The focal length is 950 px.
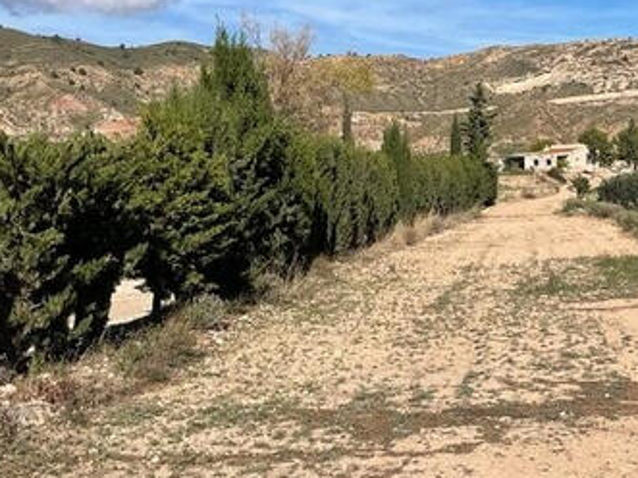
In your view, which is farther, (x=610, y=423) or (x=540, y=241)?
(x=540, y=241)

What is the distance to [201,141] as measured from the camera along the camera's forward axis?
14.8 metres

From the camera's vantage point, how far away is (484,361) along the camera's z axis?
1122 centimetres

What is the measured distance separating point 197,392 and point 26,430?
2114mm

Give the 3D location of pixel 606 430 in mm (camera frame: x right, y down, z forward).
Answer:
(2450, 1639, 7855)

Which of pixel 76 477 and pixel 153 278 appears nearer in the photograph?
pixel 76 477

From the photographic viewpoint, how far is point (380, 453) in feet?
24.4

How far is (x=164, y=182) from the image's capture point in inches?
514

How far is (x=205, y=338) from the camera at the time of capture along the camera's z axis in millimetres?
13081

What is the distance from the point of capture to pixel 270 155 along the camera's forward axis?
17766mm

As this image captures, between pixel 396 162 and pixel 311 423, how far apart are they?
92.6 ft

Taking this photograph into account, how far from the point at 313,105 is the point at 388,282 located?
31249 mm

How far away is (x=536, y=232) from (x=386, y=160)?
736cm

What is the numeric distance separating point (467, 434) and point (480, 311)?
8.13 meters

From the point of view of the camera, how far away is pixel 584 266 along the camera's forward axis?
74.6ft

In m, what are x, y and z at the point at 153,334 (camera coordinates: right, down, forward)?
(-2.01, 1.19, 12.10)

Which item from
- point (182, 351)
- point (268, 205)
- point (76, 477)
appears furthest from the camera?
point (268, 205)

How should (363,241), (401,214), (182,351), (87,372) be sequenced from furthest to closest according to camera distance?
(401,214) > (363,241) > (182,351) > (87,372)

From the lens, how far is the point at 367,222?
2885 centimetres

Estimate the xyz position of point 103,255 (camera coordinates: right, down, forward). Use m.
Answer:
(-2.30, 0.19, 10.72)

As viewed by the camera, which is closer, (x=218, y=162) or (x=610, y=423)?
(x=610, y=423)

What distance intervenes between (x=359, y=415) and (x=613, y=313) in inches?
298

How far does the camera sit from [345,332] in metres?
13.9
